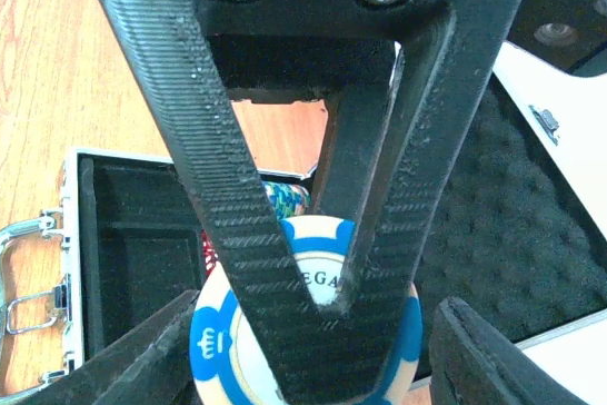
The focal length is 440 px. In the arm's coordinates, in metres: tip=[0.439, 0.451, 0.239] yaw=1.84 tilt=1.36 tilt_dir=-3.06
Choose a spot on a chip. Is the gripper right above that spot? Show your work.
Chip: at (236, 383)
Where the gripper would land: below the picture
Error right in the picture: about -0.022 m
Error up in the picture: about -0.021 m, after correcting for the viewing angle (in raw pixels, the point is above the landing spot)
Picture right, in the arm's axes = (cos(yaw), sin(yaw)) = (cos(1.84), sin(1.84)) = (-0.266, 0.964)
Picture up, in the arm's axes = (-sin(yaw), cos(yaw)) = (-0.964, -0.266)
Move = error right * picture right + error up * picture up = -0.022 * (-0.266, 0.964) + (-0.021) * (-0.964, -0.266) = (0.026, -0.016) m
Target = tip + move = (0.439, 0.451) + (0.026, -0.016) = (0.465, 0.435) m
Distance to move = sqrt(0.026^2 + (-0.016)^2) = 0.031 m
Lined up (within 0.02 m)? 0.031 >= 0.02, so no
